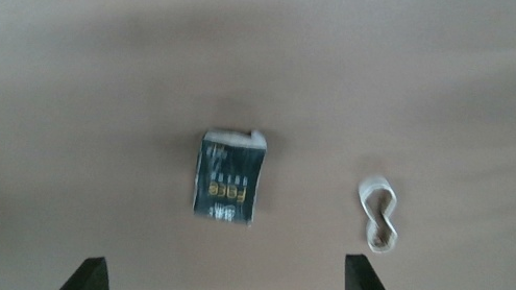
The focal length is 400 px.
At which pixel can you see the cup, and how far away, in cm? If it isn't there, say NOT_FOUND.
NOT_FOUND
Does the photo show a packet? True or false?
true
